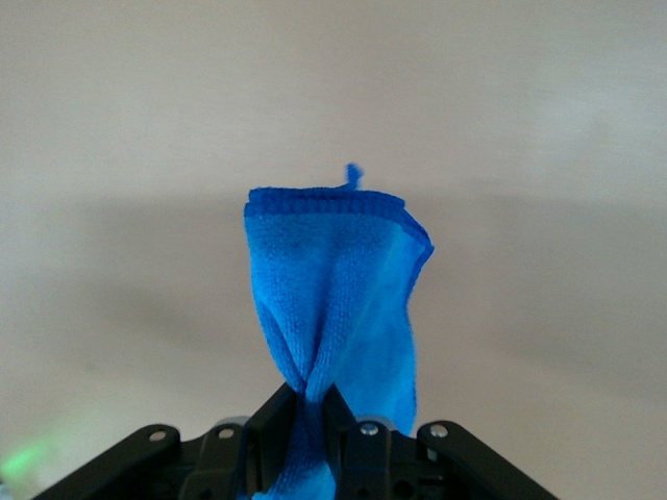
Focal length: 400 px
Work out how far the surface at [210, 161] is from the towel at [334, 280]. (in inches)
approximately 14.1 in

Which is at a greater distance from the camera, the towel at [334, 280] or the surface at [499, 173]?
the surface at [499, 173]

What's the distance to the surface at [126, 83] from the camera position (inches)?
approximately 18.9 in

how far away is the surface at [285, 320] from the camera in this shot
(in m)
approximately 0.144 m

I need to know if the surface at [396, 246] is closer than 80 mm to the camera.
no

